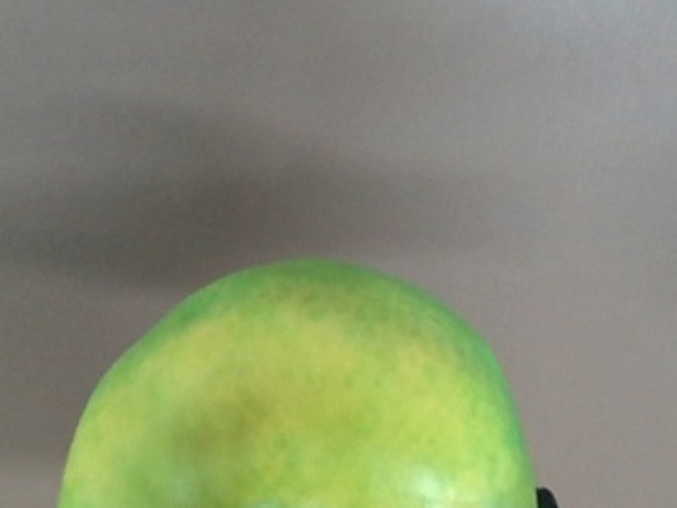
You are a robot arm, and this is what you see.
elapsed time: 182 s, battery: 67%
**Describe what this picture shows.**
A close-up of a smooth, yellow-green, rounded object that looks like a fruit, in front of a plain grey surface with a soft shadow on it.

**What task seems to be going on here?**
Probably picking up or holding a fruit

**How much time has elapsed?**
The elapsed time is 182 s.

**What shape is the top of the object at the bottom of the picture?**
Its top is rounded, like a dome.

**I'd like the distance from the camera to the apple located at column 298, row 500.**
It's roughly 4 inches from the lens.

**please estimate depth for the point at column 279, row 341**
It's roughly 5 inches from the lens.

